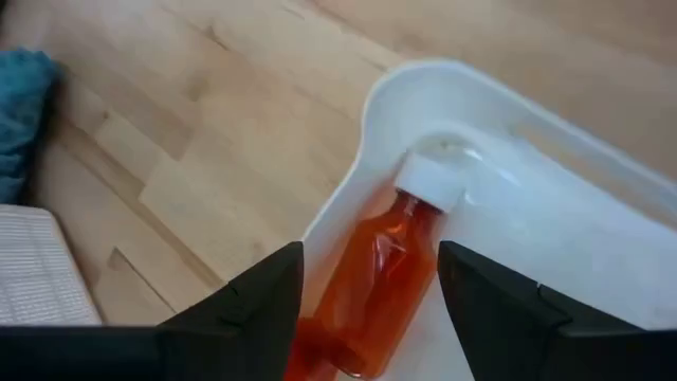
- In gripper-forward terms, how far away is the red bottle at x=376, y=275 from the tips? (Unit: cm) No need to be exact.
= 4
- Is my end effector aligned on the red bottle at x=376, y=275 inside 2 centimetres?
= no
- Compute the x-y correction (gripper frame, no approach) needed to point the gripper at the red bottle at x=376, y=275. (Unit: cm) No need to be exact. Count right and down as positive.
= [1, 3]
